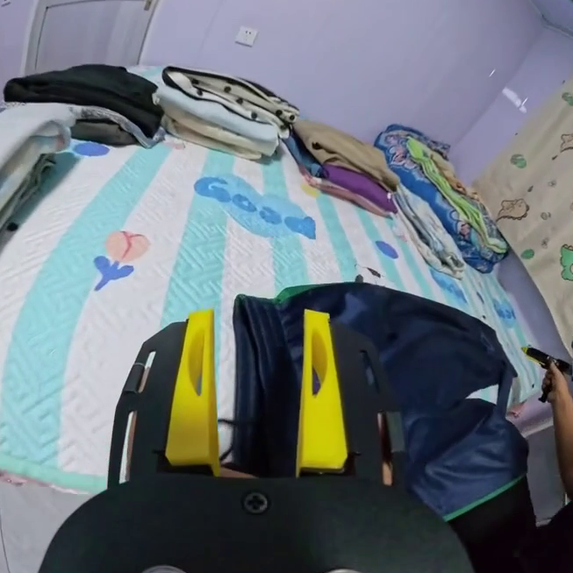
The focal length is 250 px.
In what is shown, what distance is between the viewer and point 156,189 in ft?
1.55

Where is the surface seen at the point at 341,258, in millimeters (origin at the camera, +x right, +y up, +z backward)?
(149, 77, -658)

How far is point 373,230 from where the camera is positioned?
902 millimetres

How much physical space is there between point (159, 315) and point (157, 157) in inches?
19.49

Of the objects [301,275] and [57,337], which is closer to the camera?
[57,337]

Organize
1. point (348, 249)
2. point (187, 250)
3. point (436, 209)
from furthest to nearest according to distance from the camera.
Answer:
1. point (436, 209)
2. point (348, 249)
3. point (187, 250)

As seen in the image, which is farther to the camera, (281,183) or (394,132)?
(394,132)

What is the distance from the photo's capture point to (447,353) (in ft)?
1.88

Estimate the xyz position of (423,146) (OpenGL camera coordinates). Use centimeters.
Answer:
(115.7, 118.0, -173.8)

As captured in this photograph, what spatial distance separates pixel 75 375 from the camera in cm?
20.6

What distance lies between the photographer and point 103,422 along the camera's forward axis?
202 millimetres

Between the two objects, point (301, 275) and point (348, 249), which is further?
point (348, 249)

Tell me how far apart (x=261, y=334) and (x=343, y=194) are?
0.77m

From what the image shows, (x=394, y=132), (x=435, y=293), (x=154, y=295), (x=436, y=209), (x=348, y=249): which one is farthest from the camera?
(x=394, y=132)

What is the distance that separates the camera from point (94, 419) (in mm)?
197

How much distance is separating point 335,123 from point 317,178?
4.772 ft

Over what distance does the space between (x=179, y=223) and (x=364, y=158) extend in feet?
2.66

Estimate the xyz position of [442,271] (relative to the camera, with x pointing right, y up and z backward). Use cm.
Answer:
(75.6, 8.6, -107.2)

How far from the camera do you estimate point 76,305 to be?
0.807ft

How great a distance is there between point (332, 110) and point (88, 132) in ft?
6.36

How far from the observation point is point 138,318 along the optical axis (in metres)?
0.28

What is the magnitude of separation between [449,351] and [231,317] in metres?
0.59

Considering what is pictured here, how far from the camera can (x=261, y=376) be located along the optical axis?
286 millimetres
